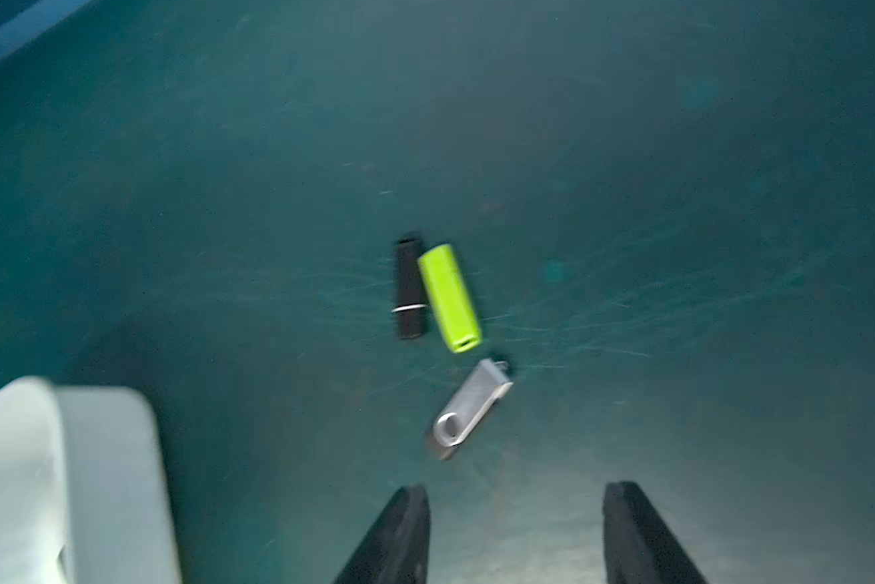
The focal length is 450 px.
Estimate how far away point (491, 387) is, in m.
0.251
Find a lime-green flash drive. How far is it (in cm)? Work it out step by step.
Location: (449, 298)
Opposite edges: (432, 248), (469, 350)
Span in the image = √((469 - 432)² + (350 - 248)²) = 109 px
True span ≈ 6.3 cm
Distance from the camera = focal length · true span / span in the image = 450 · 6.3 / 109 = 26.0 cm
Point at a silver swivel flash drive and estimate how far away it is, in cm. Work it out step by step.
Location: (469, 412)
Opposite edges: (437, 441), (505, 363)
Span in the image = √((505 - 437)² + (441 - 363)²) = 103 px
True span ≈ 5.7 cm
Distance from the camera = focal length · true span / span in the image = 450 · 5.7 / 103 = 24.9 cm
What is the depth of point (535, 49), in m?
0.289
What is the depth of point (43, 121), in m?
0.472
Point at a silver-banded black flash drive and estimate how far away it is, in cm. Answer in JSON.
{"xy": [409, 288], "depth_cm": 27.7}
